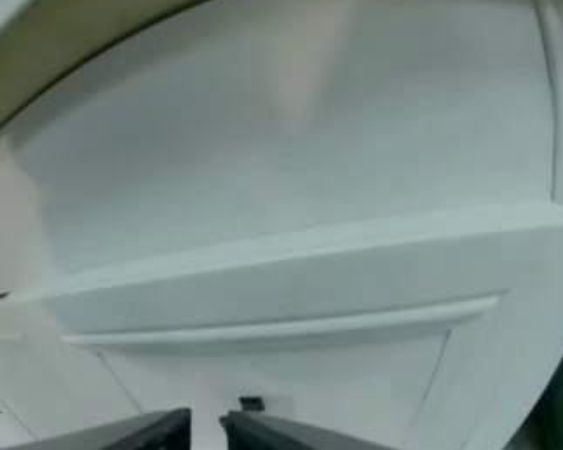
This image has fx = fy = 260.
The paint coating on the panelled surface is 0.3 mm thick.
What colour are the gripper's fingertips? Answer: Black
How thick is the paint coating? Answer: 0.3 mm
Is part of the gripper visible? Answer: Yes, its fingertips show at the bottom edge.
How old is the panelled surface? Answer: Can't tell from the photo
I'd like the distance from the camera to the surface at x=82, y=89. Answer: 0.081 m
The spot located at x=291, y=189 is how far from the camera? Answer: 0.094 m
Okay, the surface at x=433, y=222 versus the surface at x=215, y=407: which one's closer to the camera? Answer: the surface at x=433, y=222
